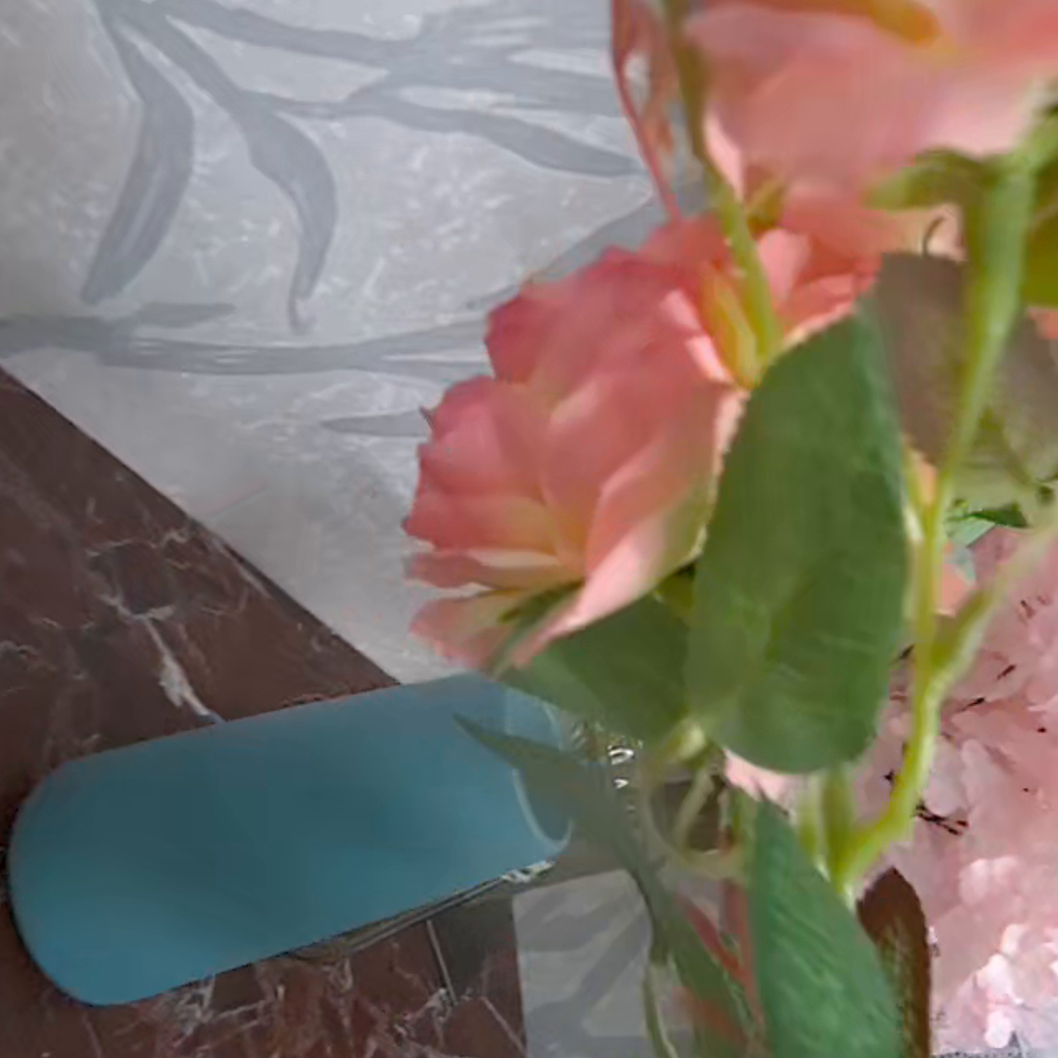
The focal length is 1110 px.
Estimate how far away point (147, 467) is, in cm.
62.0
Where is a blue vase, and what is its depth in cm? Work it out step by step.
Location: (253, 847)
Edge pixels: (258, 717), (326, 942)
Span in pixels = √((326 - 258)² + (942 - 717)²) = 235 px
Real span ≈ 8.7 cm
Distance from the camera = focal length · real span / span in pixels = 1110 · 8.7 / 235 = 41.1 cm
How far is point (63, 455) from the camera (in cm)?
54.5
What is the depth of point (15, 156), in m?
0.461
